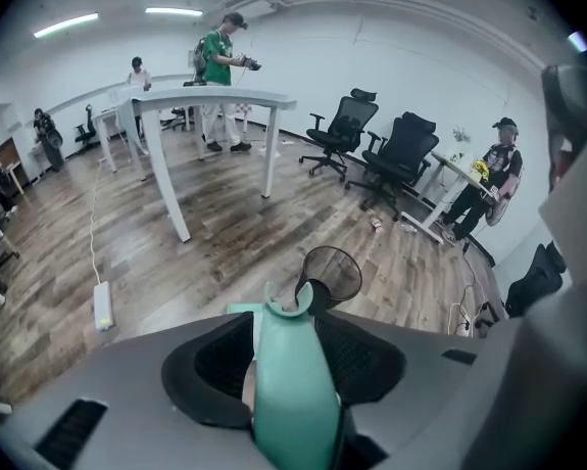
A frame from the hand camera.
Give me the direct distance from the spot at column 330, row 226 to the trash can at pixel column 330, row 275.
0.49m.
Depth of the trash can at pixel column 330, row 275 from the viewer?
0.76m.
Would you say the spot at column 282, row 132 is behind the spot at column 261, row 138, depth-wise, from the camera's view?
Yes.
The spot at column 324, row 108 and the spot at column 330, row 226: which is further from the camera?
The spot at column 324, row 108.
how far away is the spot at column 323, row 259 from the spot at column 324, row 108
3.09m.
